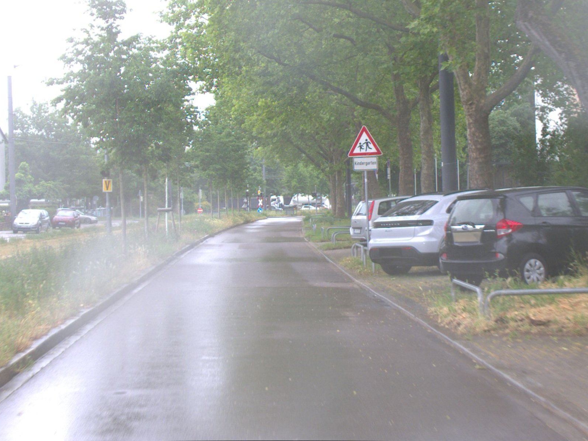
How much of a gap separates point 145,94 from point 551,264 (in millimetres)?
14932

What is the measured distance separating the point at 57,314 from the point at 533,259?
24.4 feet

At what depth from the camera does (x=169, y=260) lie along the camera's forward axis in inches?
1188

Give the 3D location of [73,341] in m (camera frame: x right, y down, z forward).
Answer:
(-2.46, 1.34, 13.99)

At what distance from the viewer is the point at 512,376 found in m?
11.0

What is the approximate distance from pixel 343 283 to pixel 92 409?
604 inches

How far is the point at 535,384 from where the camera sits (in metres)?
10.3

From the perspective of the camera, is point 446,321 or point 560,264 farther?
point 560,264

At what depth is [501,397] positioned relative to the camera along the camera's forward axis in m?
10.0

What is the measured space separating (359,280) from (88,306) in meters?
10.0

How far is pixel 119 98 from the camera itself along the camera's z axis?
103ft

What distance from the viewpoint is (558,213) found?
19.5 meters

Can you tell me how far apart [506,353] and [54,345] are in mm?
4621

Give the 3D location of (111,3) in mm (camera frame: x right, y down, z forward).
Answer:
(-4541, -5347, 31171)

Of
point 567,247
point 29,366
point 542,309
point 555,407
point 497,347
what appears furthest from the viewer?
point 567,247

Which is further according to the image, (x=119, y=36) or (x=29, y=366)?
(x=119, y=36)

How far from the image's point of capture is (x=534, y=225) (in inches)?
742

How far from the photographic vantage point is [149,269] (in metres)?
26.5

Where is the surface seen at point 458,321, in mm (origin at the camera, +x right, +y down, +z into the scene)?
(1966, 1202, 15078)

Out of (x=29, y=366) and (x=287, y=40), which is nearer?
(x=29, y=366)

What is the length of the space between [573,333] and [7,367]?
6.00 metres

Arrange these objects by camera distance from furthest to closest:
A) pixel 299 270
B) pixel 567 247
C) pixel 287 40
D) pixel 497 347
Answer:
pixel 287 40 > pixel 299 270 > pixel 567 247 > pixel 497 347

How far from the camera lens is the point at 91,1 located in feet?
102
